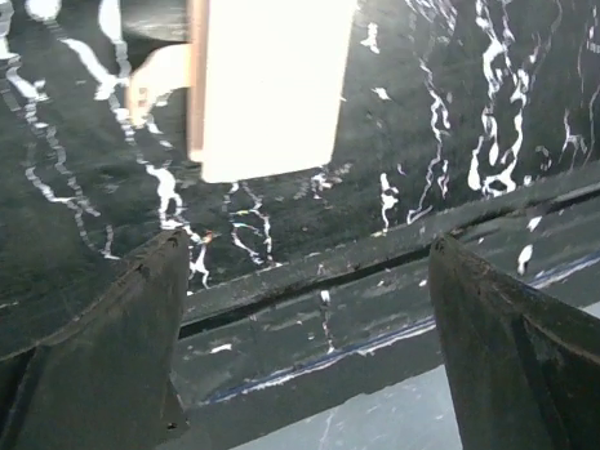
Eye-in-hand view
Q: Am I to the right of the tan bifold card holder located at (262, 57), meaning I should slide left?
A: yes
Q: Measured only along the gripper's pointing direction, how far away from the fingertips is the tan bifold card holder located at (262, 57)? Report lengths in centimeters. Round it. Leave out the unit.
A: 14
